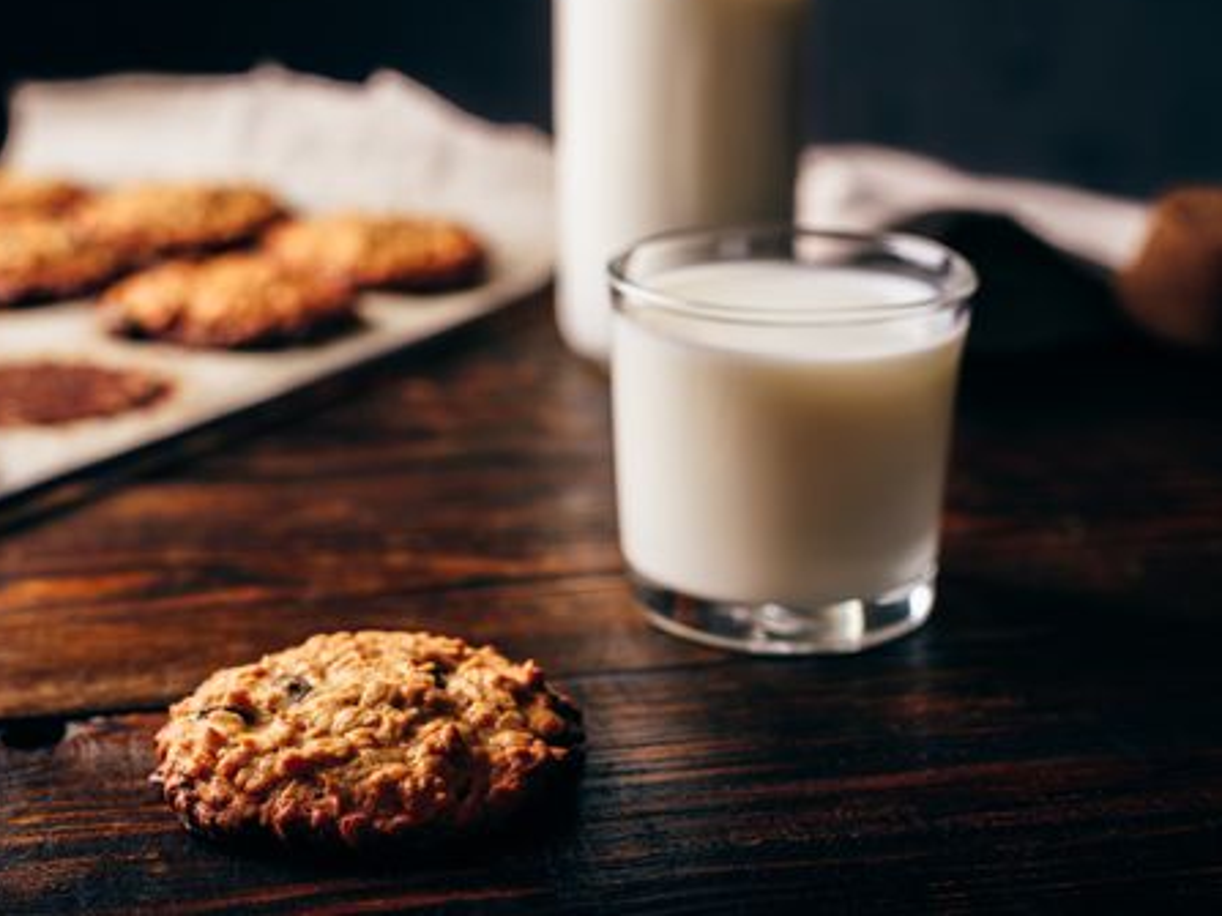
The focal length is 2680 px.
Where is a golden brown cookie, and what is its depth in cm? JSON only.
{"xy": [367, 742], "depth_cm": 51.6}
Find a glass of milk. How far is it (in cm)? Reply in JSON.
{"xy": [785, 430], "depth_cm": 57.1}
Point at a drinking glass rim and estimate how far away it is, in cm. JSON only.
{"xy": [895, 244], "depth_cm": 62.2}
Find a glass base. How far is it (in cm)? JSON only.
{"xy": [788, 619], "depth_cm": 58.5}
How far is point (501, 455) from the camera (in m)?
0.719
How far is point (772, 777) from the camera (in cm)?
53.7
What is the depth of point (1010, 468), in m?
0.704
